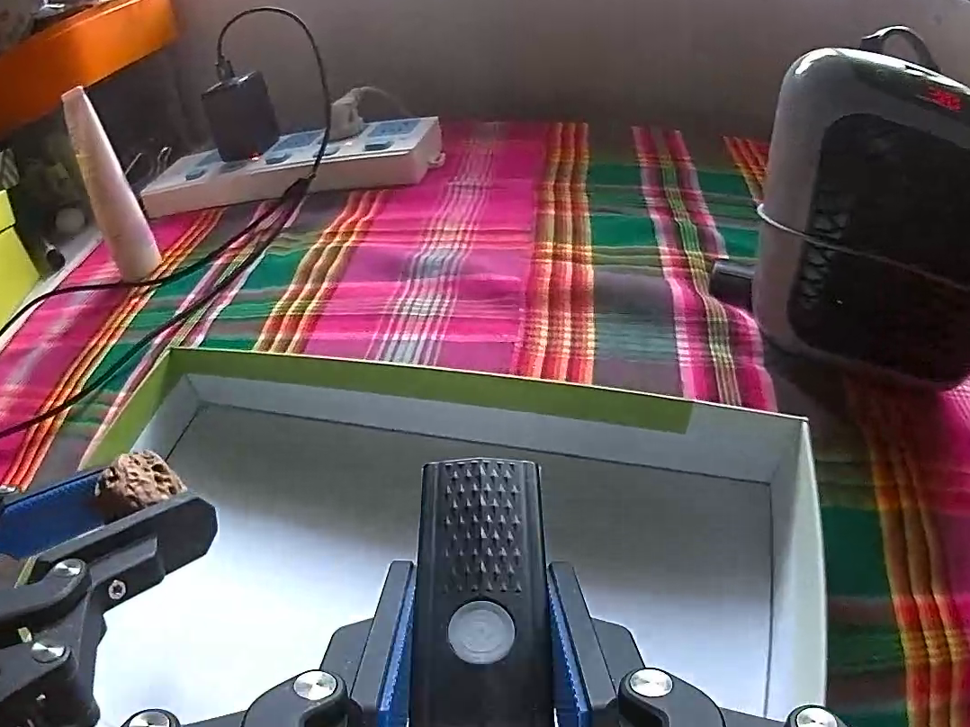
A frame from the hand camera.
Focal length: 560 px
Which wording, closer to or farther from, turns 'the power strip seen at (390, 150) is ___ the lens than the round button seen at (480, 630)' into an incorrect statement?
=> closer to
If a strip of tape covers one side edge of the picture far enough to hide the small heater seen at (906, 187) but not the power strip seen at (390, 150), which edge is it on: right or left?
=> right
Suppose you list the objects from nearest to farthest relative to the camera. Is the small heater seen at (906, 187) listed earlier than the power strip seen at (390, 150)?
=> yes
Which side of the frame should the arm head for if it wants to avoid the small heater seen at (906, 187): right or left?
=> left
